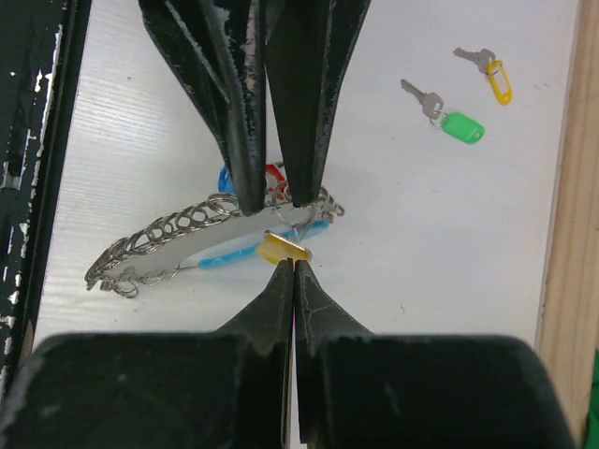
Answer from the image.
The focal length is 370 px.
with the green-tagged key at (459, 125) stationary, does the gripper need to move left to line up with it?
no
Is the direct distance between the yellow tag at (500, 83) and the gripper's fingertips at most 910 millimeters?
yes
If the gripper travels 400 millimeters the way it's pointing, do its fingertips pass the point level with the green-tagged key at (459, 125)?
yes
